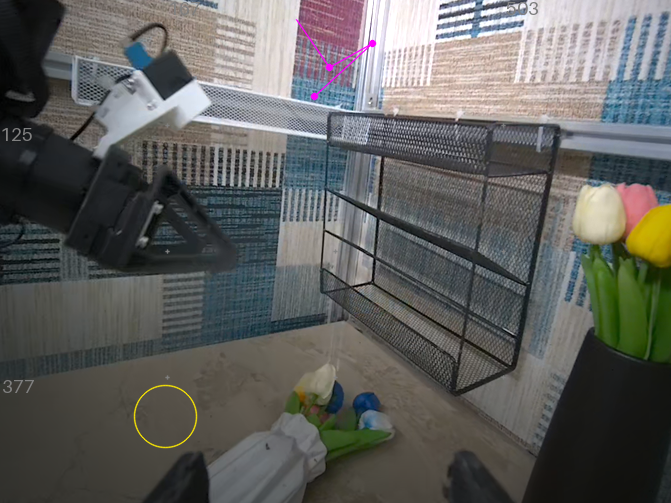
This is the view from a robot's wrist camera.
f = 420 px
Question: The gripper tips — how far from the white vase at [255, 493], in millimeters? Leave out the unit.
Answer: 293

